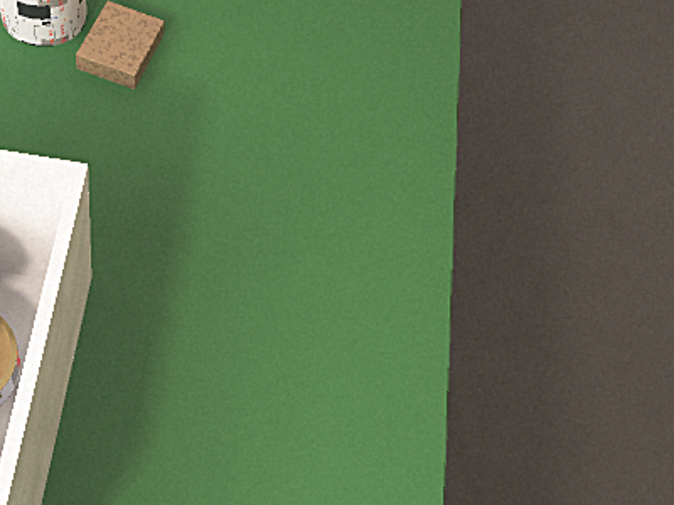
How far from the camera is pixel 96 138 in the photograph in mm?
898

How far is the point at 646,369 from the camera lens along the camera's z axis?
1.622 metres

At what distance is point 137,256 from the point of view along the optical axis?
0.852m

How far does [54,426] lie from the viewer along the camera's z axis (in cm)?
74.8
